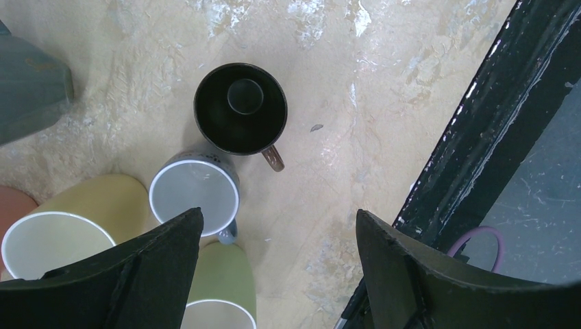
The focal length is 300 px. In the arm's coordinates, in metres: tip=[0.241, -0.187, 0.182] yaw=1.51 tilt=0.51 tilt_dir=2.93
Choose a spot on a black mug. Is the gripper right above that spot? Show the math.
Black mug: at (240, 110)
Going straight down, the gripper lands at: (271, 136)
Offset right in the image ≈ -0.030 m
Offset up in the image ≈ 0.028 m
Image right, in the arm's axes = (cos(yaw), sin(yaw)) = (cos(1.51), sin(1.51)) = (0.061, 0.998)
Image up, in the arm's axes = (-sin(yaw), cos(yaw)) = (-0.998, 0.061)
Move = offset right × image right + offset up × image up = -0.030 × (0.061, 0.998) + 0.028 × (-0.998, 0.061) = (-0.030, -0.028) m
New position = tip + move = (0.241, -0.187) + (-0.030, -0.028) = (0.211, -0.215) m
Length of the move = √((-0.030)² + (-0.028)²) = 0.041 m
Lined up (within 0.02 m)? 0.041 ≥ 0.02, so no
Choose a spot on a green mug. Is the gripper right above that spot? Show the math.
Green mug: at (231, 314)
Going straight down, the gripper lands at: (271, 136)
Offset right in the image ≈ -0.045 m
Offset up in the image ≈ -0.177 m
Image right, in the arm's axes = (cos(yaw), sin(yaw)) = (cos(1.51), sin(1.51)) = (0.061, 0.998)
Image up, in the arm's axes = (-sin(yaw), cos(yaw)) = (-0.998, 0.061)
Move = offset right × image right + offset up × image up = -0.045 × (0.061, 0.998) + (-0.177) × (-0.998, 0.061) = (0.174, -0.056) m
New position = tip + move = (0.241, -0.187) + (0.174, -0.056) = (0.415, -0.243) m
Length of the move = √(0.174² + (-0.056)²) = 0.183 m
Lined up (within 0.02 m)? 0.183 ≥ 0.02, so no
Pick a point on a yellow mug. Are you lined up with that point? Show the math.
Yellow mug: at (93, 217)
Going straight down, the gripper lands at: (271, 136)
Offset right in the image ≈ -0.134 m
Offset up in the image ≈ -0.037 m
Image right, in the arm's axes = (cos(yaw), sin(yaw)) = (cos(1.51), sin(1.51)) = (0.061, 0.998)
Image up, in the arm's axes = (-sin(yaw), cos(yaw)) = (-0.998, 0.061)
Move = offset right × image right + offset up × image up = -0.134 × (0.061, 0.998) + (-0.037) × (-0.998, 0.061) = (0.029, -0.136) m
New position = tip + move = (0.241, -0.187) + (0.029, -0.136) = (0.270, -0.323) m
Length of the move = √(0.029² + (-0.136)²) = 0.139 m
Lined up (within 0.02 m)? 0.139 ≥ 0.02, so no
